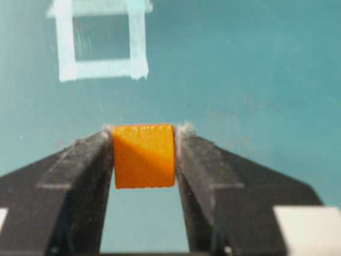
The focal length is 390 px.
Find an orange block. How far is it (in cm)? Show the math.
Position in the image: (144, 156)
Opposite edges: (143, 124), (145, 188)
Span in pixels = √((145 - 143)² + (188 - 124)²) = 64 px
Physical span ≈ 2.3 cm
Distance = focal length × physical span / span in pixels = 390 × 2.3 / 64 = 14.0 cm
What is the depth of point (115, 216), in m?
0.290
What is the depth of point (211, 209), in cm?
9.3
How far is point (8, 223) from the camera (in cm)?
7.8
